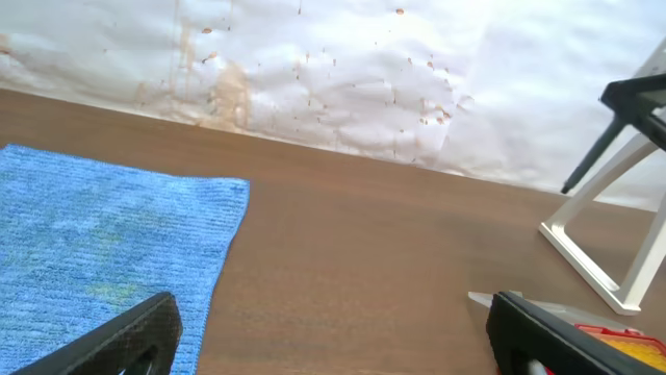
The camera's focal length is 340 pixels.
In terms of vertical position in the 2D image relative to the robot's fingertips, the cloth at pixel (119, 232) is further up.
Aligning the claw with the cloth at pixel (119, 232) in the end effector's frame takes 22 centimeters to the left and 11 centimeters down.
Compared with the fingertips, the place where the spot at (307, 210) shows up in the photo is higher.
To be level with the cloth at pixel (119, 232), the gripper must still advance 19 centimeters.
